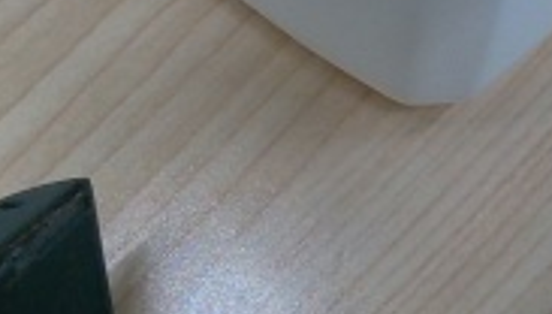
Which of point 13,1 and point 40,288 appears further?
point 13,1

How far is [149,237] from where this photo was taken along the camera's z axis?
0.348 feet

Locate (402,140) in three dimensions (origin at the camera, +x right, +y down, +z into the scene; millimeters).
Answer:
(22, -3, 109)

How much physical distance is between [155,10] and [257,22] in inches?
0.75

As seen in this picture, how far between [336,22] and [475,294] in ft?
0.147

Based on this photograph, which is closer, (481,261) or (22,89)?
(481,261)

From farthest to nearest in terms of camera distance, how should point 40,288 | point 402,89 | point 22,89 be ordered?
point 22,89 → point 402,89 → point 40,288

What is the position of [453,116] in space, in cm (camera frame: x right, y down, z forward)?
(3.1, -0.7, 11.0)

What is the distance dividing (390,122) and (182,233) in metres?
0.039

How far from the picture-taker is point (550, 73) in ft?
0.367

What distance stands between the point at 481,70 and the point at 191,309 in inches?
2.16

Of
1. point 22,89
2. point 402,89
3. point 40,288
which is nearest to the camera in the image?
point 40,288

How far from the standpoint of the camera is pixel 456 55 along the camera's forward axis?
0.084m

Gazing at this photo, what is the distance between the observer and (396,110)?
11.2 centimetres

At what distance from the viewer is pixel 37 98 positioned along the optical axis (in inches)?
4.76

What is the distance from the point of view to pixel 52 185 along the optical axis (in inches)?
3.41

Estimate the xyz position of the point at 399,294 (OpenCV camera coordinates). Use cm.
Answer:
(1.9, 2.1, 9.7)

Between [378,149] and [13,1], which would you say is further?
[13,1]

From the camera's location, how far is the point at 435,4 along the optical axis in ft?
0.251

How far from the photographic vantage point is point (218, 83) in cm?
11.8

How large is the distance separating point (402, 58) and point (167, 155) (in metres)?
0.045

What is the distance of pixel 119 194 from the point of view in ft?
0.362

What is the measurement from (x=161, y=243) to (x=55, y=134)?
28 millimetres
